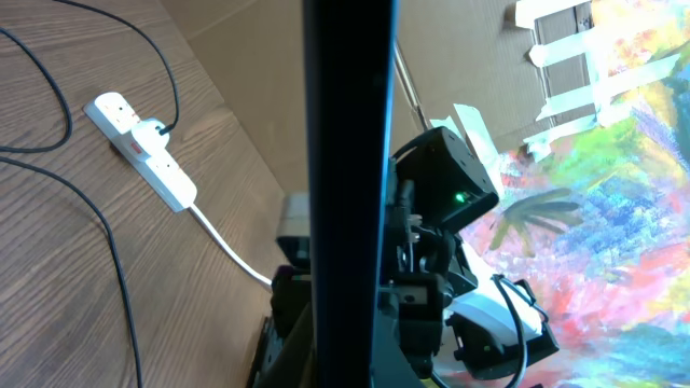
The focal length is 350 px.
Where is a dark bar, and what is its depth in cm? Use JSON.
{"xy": [348, 26], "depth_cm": 4.3}
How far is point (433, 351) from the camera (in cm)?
21.6
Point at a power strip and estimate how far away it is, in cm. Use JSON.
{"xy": [133, 134], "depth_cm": 49.9}
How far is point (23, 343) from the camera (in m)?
0.335
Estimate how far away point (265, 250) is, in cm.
80.2
